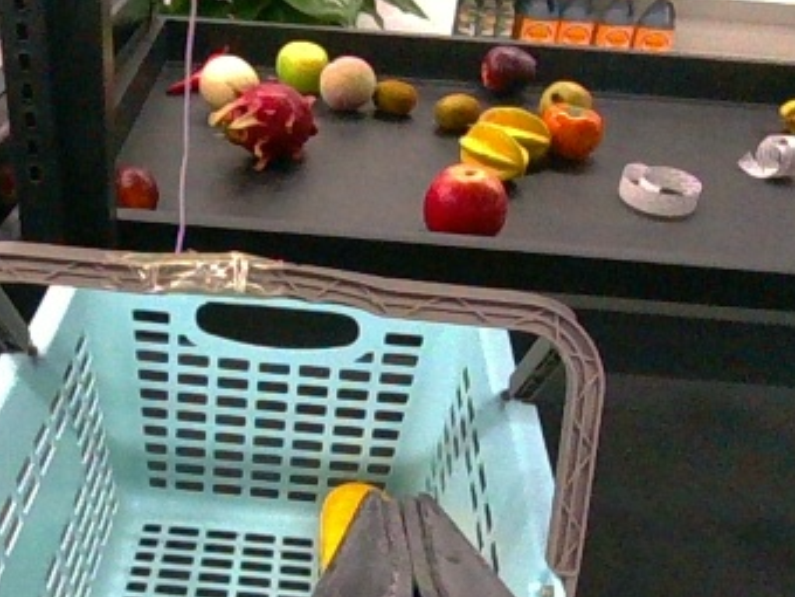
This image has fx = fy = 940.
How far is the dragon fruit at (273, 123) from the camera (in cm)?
122.0
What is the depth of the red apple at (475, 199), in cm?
108.3
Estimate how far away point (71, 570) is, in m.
0.580
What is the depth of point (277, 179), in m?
1.225
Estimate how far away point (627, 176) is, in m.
1.247
